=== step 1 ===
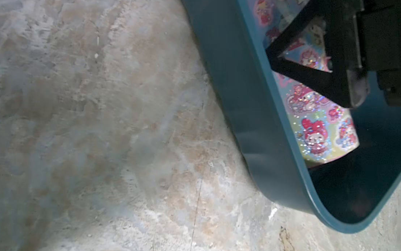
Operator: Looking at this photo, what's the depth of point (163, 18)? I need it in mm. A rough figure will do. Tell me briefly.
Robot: It's roughly 173 mm from the lens.
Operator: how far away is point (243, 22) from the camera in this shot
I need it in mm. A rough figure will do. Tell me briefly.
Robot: It's roughly 122 mm from the lens.
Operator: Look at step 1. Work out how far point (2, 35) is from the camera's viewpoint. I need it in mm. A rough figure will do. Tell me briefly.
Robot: About 131 mm.
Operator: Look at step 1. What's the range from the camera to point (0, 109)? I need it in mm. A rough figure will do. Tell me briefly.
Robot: 127 mm, roughly.
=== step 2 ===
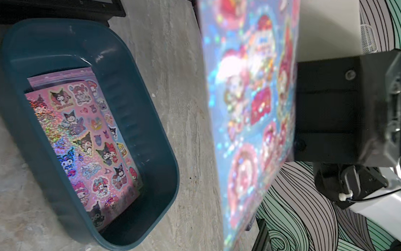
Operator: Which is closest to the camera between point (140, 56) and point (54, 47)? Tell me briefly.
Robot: Pretty sure it's point (54, 47).
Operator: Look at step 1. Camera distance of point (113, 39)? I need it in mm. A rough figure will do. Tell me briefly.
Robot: 156 mm.
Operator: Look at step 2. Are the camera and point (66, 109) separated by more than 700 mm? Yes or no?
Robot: no
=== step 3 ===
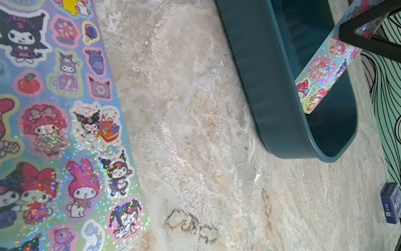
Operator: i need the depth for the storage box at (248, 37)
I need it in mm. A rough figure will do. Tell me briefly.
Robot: Its depth is about 249 mm.
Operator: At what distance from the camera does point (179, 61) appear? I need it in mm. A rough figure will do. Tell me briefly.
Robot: 224 mm or so.
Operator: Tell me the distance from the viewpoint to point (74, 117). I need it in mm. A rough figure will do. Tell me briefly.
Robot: I'd estimate 161 mm.
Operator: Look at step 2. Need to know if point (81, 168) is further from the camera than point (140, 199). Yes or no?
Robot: no
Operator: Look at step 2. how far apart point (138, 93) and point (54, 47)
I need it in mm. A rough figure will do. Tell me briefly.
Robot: Roughly 114 mm.
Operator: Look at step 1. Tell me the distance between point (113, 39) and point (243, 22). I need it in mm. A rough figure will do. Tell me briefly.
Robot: That's roughly 81 mm.
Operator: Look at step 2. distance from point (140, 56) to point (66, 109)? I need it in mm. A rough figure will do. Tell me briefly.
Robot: Roughly 195 mm.
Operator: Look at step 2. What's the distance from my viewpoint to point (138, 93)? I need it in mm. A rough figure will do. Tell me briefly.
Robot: 381 mm, roughly.
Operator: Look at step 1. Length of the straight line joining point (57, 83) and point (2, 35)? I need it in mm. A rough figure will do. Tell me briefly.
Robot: 30 mm
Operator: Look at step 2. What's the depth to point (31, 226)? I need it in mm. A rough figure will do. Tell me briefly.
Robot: It's about 266 mm away.
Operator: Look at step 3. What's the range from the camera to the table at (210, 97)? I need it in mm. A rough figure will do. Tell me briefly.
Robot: Maybe 242 mm.
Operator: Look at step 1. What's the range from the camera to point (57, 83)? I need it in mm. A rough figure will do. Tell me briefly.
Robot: It's about 139 mm away.
